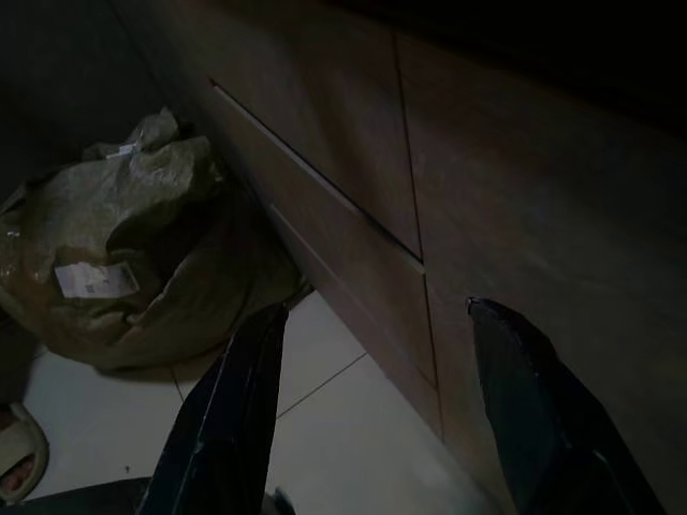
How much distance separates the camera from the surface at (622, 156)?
0.129 meters, roughly.
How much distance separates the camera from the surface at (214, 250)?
0.871 meters, roughly.
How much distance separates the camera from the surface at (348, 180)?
0.363 meters, roughly.
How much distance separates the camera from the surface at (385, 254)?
0.392 meters, roughly.
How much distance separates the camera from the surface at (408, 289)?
0.395 meters, roughly.
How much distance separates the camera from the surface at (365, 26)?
0.212 meters, roughly.
